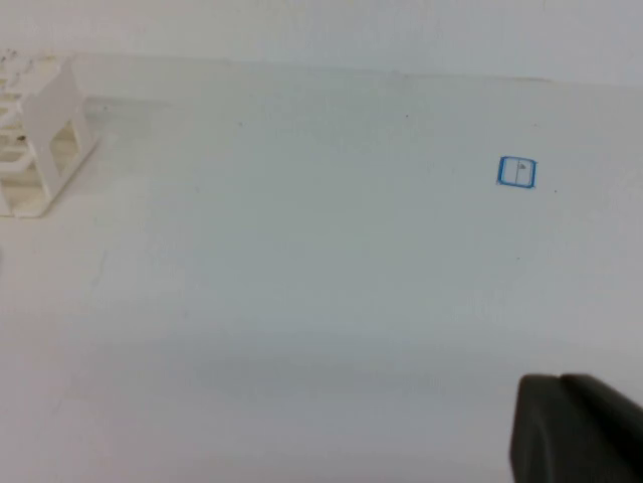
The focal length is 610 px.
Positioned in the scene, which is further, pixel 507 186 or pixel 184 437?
pixel 507 186

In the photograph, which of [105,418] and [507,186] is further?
[507,186]

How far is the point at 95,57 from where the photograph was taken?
1.887 ft

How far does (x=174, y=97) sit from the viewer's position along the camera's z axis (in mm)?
523

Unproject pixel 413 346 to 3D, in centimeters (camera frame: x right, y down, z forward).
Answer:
(5.3, 5.2, 32.2)

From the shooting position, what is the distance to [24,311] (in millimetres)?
339

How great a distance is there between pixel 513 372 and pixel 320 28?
36.2 cm

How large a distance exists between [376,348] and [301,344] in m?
0.039

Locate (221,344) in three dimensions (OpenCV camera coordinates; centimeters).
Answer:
(-4.9, 5.1, 32.2)

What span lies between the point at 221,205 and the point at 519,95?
28.4 centimetres

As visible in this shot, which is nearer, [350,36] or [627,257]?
[627,257]

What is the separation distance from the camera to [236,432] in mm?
283

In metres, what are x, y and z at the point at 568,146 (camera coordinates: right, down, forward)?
(0.195, -0.078, 0.468)

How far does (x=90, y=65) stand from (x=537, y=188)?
0.405 meters

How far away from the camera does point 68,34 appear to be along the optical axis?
58.1cm

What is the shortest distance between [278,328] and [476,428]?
0.112m

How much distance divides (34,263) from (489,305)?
0.885ft

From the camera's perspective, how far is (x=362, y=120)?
496mm

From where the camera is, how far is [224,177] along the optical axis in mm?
437

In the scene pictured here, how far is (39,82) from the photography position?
0.392 meters

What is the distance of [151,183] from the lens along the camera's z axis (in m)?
0.431
